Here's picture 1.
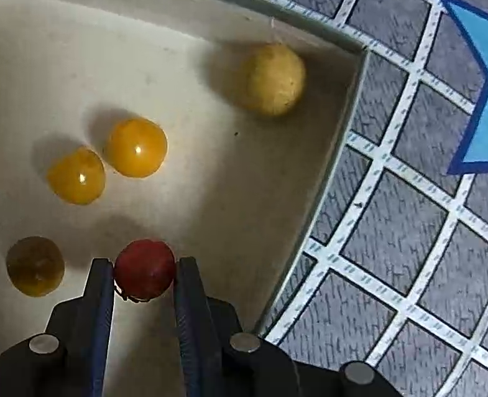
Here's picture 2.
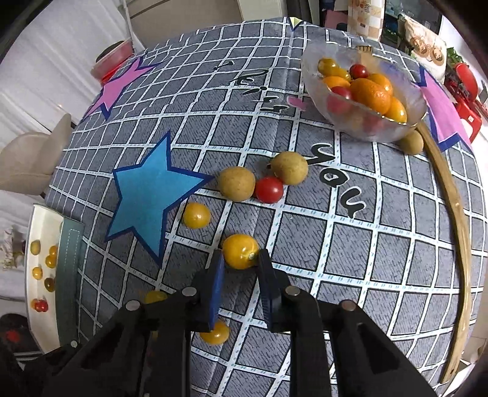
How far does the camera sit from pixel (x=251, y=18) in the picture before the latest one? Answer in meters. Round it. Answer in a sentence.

Looking through the camera, pixel (x=251, y=18) in the picture before the latest one is about 0.12 m away.

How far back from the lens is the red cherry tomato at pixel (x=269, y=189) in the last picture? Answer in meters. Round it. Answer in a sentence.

The range from the camera to the red cherry tomato at pixel (x=269, y=189) in the last picture is 0.13 m.

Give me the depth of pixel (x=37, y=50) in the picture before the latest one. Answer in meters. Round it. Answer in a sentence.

The camera is separated from pixel (x=37, y=50) in the picture before the latest one by 0.15 m.

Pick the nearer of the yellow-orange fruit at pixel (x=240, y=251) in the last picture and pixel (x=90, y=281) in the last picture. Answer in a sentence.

In the depth comparison of the yellow-orange fruit at pixel (x=240, y=251) in the last picture and pixel (x=90, y=281) in the last picture, the closer one is the yellow-orange fruit at pixel (x=240, y=251) in the last picture.

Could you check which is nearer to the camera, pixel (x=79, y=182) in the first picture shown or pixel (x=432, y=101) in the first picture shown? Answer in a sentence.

For pixel (x=79, y=182) in the first picture shown versus pixel (x=432, y=101) in the first picture shown, closer to the camera is pixel (x=79, y=182) in the first picture shown.

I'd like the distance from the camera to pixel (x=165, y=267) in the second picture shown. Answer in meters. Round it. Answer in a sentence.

The distance from the camera to pixel (x=165, y=267) in the second picture shown is 0.14 m.

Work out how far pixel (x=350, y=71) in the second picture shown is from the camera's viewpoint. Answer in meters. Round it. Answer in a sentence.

From the lens, pixel (x=350, y=71) in the second picture shown is about 0.13 m away.

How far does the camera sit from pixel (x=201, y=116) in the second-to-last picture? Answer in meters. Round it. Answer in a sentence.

The estimated depth of pixel (x=201, y=116) in the second-to-last picture from the camera is 0.14 m.

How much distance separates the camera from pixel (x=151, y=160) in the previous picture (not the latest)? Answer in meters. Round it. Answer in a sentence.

The camera is separated from pixel (x=151, y=160) in the previous picture (not the latest) by 0.13 m.

